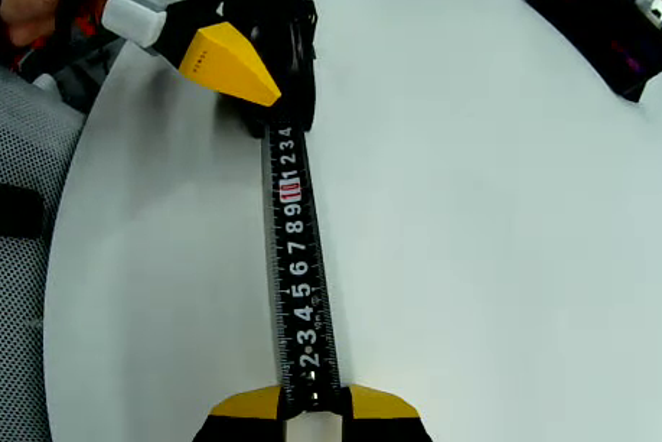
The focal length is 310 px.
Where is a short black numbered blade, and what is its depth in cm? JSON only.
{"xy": [309, 379], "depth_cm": 10.8}
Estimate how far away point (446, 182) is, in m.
0.153
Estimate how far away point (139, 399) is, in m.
0.123
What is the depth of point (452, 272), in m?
0.137
